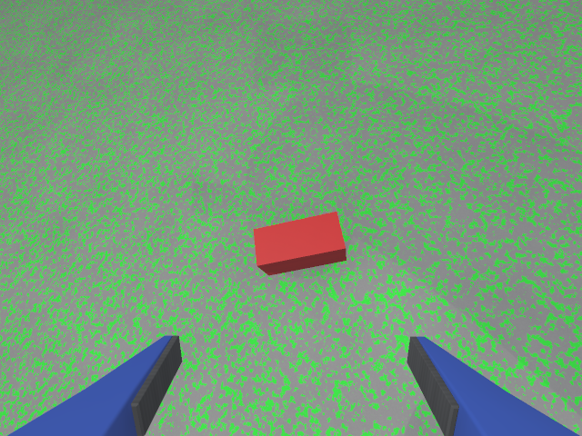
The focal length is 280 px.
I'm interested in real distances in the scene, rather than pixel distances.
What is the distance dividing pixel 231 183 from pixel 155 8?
0.32 m

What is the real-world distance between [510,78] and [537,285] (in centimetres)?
16.9

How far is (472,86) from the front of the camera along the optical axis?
9.18 inches

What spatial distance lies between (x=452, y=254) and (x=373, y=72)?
7.06 inches

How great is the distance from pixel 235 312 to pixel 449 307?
0.14 meters

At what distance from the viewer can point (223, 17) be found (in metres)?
0.34

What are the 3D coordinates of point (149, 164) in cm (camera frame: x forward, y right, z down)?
(26.8, -13.5, -5.1)

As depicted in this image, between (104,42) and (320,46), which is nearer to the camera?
(320,46)

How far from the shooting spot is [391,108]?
0.788ft

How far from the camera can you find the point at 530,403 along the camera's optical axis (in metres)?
0.15

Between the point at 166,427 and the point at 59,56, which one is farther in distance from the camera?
the point at 59,56

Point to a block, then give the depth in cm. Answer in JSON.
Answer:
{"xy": [299, 244], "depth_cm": 17.7}

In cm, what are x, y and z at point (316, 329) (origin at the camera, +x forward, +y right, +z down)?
(18.2, 1.6, 7.2)

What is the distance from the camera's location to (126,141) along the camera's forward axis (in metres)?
0.29

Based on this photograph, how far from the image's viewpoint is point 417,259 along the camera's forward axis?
18.7 centimetres

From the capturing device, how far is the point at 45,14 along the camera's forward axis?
43.9 cm

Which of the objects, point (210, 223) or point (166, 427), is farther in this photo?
point (210, 223)

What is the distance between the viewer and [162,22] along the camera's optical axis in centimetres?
36.5
